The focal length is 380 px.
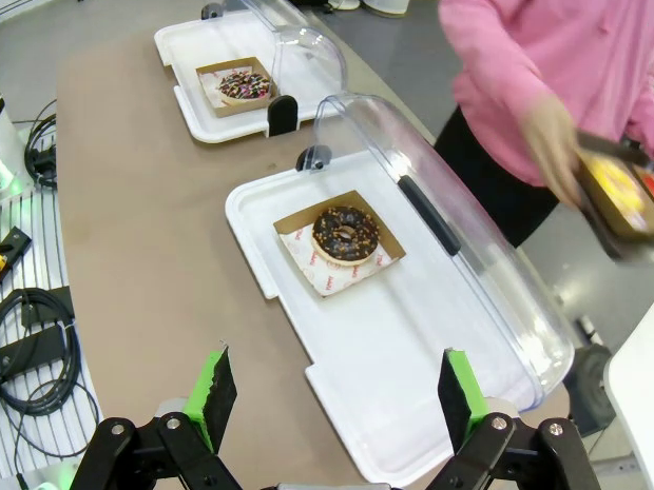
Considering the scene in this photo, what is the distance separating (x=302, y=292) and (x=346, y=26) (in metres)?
2.84

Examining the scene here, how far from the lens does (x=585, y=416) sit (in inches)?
38.97

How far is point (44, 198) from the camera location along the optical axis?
67.6 cm

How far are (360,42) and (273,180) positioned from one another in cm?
249.5

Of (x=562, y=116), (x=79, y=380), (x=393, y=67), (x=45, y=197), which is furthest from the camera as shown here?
(x=393, y=67)

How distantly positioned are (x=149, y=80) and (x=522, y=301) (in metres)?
0.78

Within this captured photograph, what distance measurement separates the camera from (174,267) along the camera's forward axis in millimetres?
494

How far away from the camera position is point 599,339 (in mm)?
1628

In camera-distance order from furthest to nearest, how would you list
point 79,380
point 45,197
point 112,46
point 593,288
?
point 593,288 → point 112,46 → point 45,197 → point 79,380

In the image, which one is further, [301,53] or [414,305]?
[301,53]

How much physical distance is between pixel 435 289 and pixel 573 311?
1.66 metres

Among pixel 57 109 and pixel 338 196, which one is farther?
pixel 57 109

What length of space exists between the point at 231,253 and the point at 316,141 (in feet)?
0.65

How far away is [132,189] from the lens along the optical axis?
0.55 metres

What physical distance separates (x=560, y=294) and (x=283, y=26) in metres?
1.89

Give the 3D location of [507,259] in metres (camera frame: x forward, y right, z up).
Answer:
(0.358, 0.184, -0.014)

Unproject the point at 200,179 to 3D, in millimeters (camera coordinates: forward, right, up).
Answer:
(575, -199, 104)

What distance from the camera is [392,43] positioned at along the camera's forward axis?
2.67 metres

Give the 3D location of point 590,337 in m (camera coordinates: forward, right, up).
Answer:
(1.629, 1.384, -0.480)

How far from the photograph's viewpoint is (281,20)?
534 millimetres

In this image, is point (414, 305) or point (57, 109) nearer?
point (414, 305)

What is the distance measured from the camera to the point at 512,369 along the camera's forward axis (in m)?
0.49

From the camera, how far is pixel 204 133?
0.59 meters
